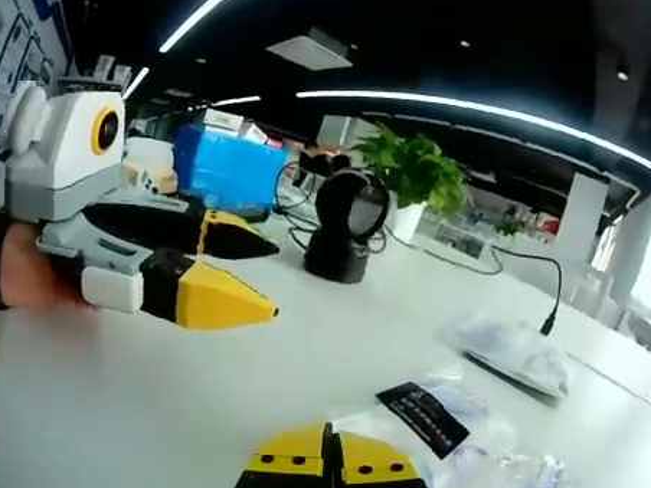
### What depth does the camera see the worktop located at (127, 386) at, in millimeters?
129 mm

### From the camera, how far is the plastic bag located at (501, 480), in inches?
4 in

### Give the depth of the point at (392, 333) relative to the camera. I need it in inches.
11 in

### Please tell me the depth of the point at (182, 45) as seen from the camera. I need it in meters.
4.02 m

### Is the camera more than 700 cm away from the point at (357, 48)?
no

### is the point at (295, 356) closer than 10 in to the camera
yes

